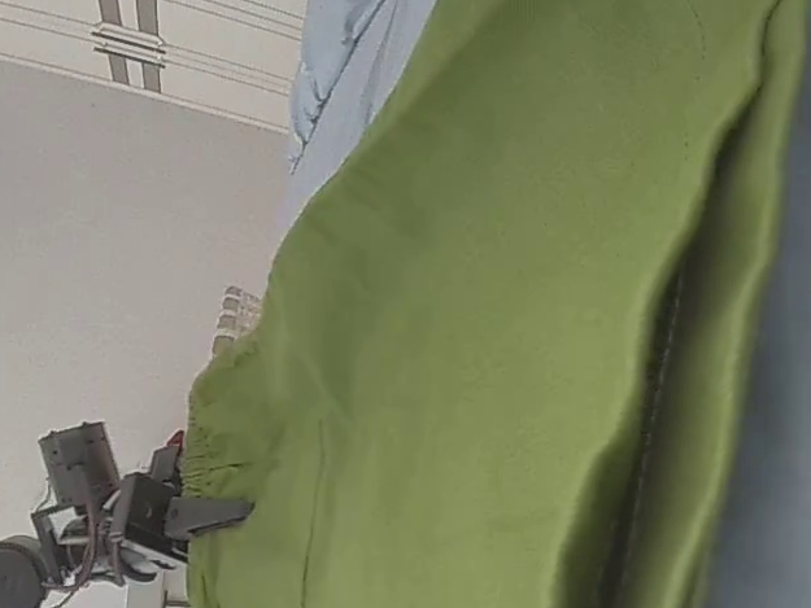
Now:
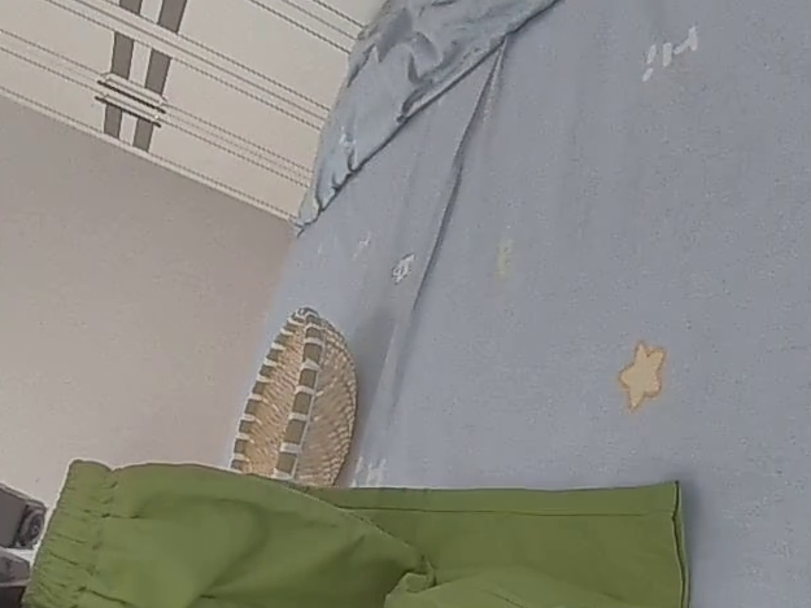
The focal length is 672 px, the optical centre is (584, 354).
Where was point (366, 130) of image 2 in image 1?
[322, 56]
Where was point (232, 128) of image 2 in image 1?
[235, 58]
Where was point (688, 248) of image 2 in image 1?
hidden
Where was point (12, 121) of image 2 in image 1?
[25, 83]
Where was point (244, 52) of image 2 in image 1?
out of view
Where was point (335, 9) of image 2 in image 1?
out of view
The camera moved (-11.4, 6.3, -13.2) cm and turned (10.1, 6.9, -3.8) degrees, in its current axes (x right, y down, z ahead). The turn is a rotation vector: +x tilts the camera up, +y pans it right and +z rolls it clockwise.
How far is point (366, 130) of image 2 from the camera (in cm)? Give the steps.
Same point in image 1: (322, 56)
Lens distortion: too large to triangulate
Depth by eye ≈ 105.7 cm
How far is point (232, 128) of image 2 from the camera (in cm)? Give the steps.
Same point in image 1: (235, 58)
Lens distortion: too large to triangulate
Depth by eye ≈ 200.3 cm
